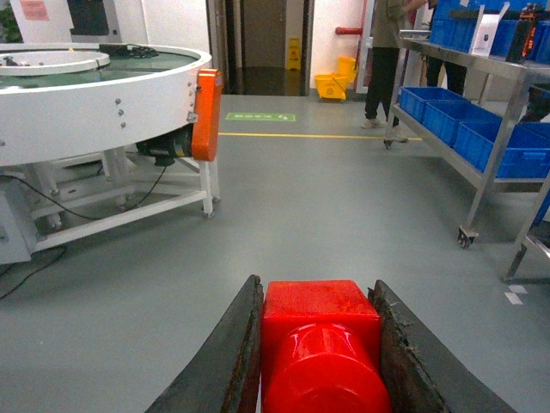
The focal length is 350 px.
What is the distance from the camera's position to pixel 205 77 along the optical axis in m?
1.619

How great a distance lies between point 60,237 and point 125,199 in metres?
0.585

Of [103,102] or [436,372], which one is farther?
[103,102]

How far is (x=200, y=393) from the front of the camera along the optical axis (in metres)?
0.063

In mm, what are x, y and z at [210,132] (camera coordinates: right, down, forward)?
(-331, -395, 1667)

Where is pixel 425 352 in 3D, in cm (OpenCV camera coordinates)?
(3.1, 2.9, 7.2)

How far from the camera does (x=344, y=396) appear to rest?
0.069m

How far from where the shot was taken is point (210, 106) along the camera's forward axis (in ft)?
5.362

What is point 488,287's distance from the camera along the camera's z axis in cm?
158.8

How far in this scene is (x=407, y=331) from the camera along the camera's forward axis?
0.253ft

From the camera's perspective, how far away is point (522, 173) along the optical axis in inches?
65.56

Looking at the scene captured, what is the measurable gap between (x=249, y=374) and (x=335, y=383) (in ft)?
0.058

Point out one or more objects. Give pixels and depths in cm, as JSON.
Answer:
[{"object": "glossy red block", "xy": [320, 315], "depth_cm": 8.7}, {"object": "shelf", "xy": [496, 166], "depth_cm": 159.7}]

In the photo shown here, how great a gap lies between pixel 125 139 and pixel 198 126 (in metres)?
0.383

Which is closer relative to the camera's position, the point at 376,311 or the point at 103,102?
the point at 376,311

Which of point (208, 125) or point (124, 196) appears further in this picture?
point (124, 196)

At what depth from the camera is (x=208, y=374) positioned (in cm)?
6.6
